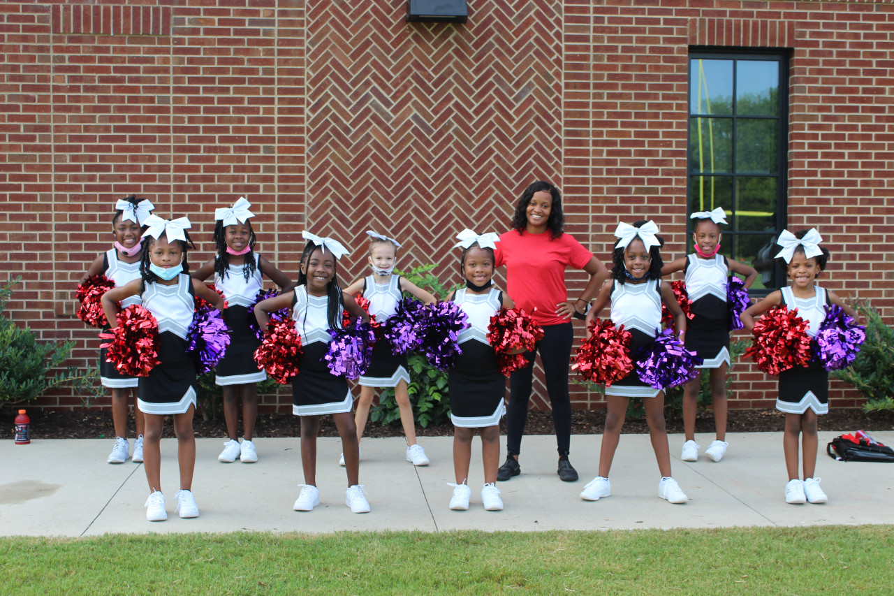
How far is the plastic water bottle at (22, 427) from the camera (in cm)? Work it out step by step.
Endpoints: (21, 409), (22, 444)
Actual size ≈ 27.4 cm
Size in the image = √((22 − 21)² + (444 − 409)²) = 35 px
Focal length ≈ 790 px
Depth = focal length × actual size / size in the image = 790 × 27.4 / 35 = 618.5 cm
